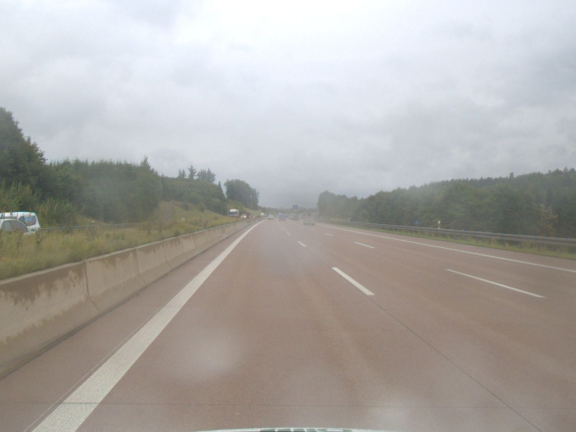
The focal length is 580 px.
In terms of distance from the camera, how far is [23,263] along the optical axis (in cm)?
657

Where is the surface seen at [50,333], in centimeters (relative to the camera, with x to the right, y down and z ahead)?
(-270, 127, 657)

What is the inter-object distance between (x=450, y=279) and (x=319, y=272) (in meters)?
3.47

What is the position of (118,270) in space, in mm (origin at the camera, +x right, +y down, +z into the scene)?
(-3003, 917, 10223)

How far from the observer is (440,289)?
12.8 metres

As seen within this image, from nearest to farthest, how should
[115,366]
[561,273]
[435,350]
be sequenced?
[115,366]
[435,350]
[561,273]

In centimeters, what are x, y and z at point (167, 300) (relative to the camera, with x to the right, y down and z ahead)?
(-214, 144, 1032)

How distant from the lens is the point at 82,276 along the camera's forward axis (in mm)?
8201

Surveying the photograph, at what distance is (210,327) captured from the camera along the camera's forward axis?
8.00 meters

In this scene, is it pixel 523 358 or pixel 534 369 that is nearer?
pixel 534 369

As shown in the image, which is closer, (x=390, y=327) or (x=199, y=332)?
(x=199, y=332)

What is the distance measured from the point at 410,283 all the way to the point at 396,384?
8.47 meters

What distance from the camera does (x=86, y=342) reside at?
688 centimetres

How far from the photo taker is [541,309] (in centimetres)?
1010

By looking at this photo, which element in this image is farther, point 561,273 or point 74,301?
point 561,273

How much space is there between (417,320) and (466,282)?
562cm

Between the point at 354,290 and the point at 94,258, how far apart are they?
5423 mm

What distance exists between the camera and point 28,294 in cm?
631

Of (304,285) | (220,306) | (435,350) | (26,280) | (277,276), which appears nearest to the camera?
(26,280)

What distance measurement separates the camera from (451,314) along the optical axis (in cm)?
938

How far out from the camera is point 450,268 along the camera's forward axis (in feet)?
58.4

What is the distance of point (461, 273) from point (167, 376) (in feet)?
40.3

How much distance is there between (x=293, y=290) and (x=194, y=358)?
5958 mm
